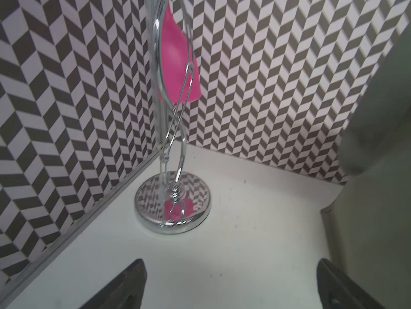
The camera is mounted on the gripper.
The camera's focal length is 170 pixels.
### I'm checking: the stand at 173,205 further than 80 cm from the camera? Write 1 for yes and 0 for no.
0

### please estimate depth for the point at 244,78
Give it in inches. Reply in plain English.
From the lens, the point at 244,78 is about 18.6 in away.

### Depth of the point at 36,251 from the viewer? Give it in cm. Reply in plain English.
The z-distance from the camera to the point at 36,251 is 30.9 cm.

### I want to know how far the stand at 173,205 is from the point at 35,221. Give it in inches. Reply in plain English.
A string stretched from the stand at 173,205 to the point at 35,221 would measure 8.7 in.

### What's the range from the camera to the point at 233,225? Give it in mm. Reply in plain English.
Relative to the camera, the point at 233,225 sits at a depth of 339 mm.

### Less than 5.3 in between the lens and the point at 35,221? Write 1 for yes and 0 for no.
0

